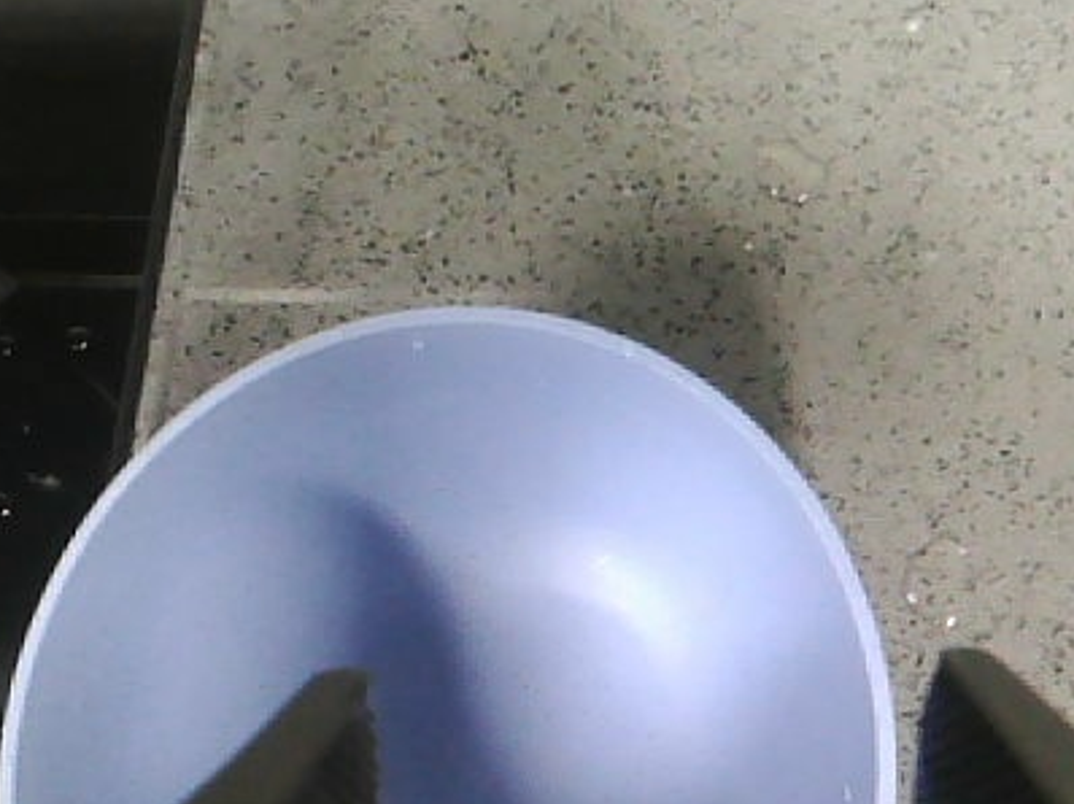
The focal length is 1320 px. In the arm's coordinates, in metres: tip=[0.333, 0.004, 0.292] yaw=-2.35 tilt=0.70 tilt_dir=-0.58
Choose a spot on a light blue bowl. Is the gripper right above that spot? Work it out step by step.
Light blue bowl: at (589, 589)
Going straight down, the gripper lands at: (782, 795)
Offset right in the image ≈ -0.041 m
Offset up in the image ≈ 0.044 m
Image right, in the arm's axes = (cos(yaw), sin(yaw)) = (cos(-2.35), sin(-2.35)) = (-0.703, -0.711)
Image up, in the arm's axes = (-sin(yaw), cos(yaw)) = (0.711, -0.703)
Move = offset right × image right + offset up × image up = -0.041 × (-0.703, -0.711) + 0.044 × (0.711, -0.703) = (0.060, -0.002) m
New position = tip + move = (0.333, 0.004) + (0.060, -0.002) = (0.393, 0.002) m
Length of the move = √(0.060² + (-0.002)²) = 0.060 m
Lined up (within 0.02 m)? 0.060 ≥ 0.02, so no
